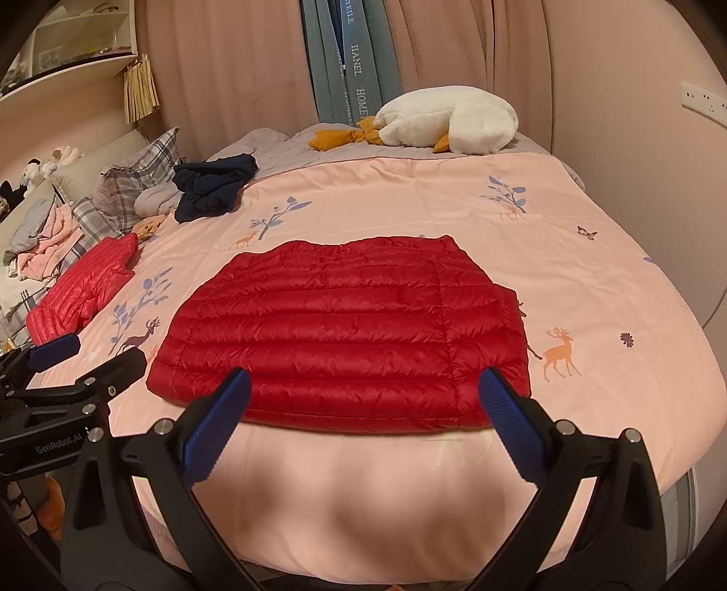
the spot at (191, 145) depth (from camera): 131 cm
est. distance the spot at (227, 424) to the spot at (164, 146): 155 cm
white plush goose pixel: (450, 120)
